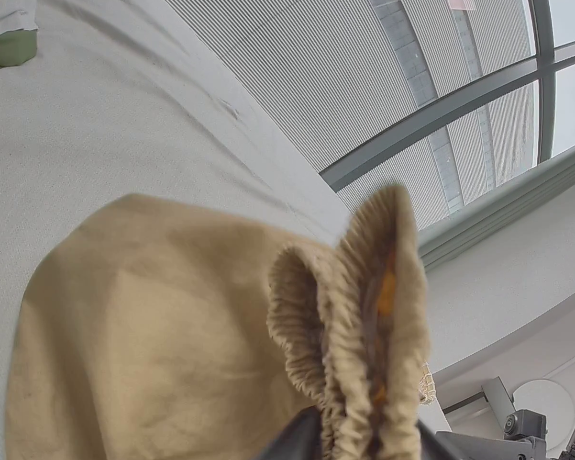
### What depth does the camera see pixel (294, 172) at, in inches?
30.2 in

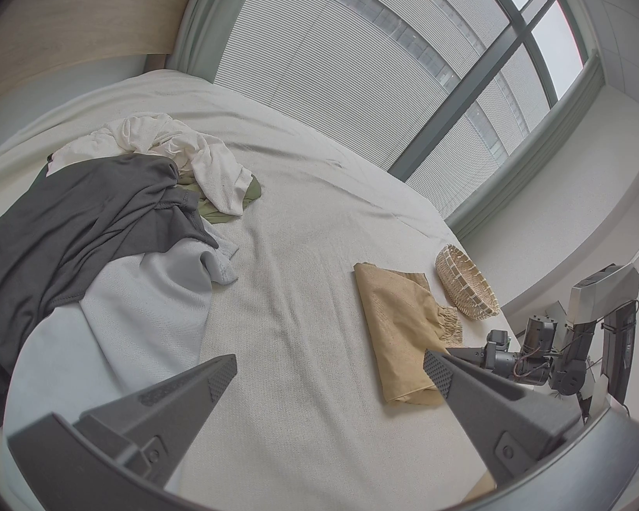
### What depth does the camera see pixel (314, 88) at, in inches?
37.4 in

